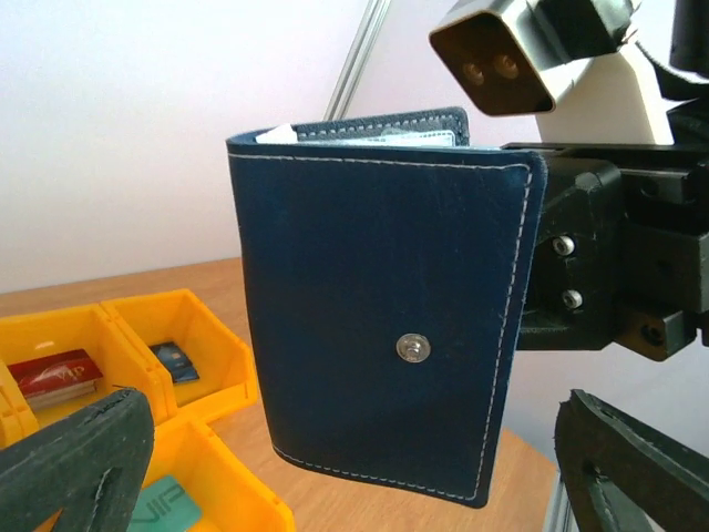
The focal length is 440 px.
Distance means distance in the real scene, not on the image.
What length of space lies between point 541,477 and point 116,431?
2.442 feet

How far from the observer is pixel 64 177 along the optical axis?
55.2 cm

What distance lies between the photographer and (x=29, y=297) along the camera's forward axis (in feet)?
1.88

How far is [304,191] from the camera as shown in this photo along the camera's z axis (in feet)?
0.34

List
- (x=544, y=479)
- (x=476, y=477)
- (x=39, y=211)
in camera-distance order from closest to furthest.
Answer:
(x=476, y=477)
(x=39, y=211)
(x=544, y=479)

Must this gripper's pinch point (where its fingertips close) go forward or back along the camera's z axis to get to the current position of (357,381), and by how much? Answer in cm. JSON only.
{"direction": "forward", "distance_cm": 2.8}

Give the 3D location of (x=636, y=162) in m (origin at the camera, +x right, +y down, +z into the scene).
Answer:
(0.095, -0.033, 0.143)

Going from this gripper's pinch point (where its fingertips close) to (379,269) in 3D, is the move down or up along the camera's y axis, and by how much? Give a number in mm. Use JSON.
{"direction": "up", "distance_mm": 32}

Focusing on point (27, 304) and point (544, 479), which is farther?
point (544, 479)

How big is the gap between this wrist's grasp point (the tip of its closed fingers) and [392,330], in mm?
26

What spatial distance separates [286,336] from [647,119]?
0.14m

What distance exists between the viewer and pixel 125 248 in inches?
26.85

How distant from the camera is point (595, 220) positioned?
0.14 meters

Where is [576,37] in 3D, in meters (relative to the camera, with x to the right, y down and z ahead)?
(0.068, -0.068, 0.129)

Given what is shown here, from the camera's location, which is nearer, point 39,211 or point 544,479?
point 39,211

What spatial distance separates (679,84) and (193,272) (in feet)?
2.48

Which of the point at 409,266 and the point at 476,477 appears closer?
the point at 409,266

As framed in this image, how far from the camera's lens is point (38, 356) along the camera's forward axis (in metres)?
0.47

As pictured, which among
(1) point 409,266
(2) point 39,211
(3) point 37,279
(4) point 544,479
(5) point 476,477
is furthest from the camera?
(4) point 544,479

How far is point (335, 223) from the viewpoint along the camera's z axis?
0.343 feet

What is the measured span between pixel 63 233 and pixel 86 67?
0.730 feet

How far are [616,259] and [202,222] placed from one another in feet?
2.41

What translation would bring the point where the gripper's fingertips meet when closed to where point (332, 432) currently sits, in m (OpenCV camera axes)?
(-0.006, 0.018, 0.037)

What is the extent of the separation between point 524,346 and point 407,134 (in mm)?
85

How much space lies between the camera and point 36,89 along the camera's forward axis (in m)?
0.48

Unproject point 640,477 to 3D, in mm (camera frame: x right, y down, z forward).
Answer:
(45, 33, 67)

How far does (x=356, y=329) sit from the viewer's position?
116mm
